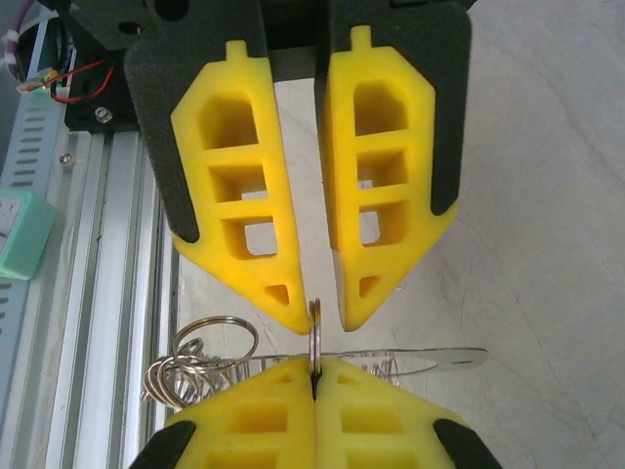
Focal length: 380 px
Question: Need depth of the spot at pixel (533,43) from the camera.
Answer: It's about 0.386 m away.

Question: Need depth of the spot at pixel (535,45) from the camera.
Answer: It's about 0.385 m away.

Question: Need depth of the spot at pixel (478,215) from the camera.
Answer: It's about 0.313 m away.

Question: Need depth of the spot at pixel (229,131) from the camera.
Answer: It's about 0.084 m away.

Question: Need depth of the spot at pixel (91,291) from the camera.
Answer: It's about 0.285 m away.

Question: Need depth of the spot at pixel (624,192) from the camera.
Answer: It's about 0.323 m away.

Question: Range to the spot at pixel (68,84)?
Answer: Somewhere near 0.351 m.

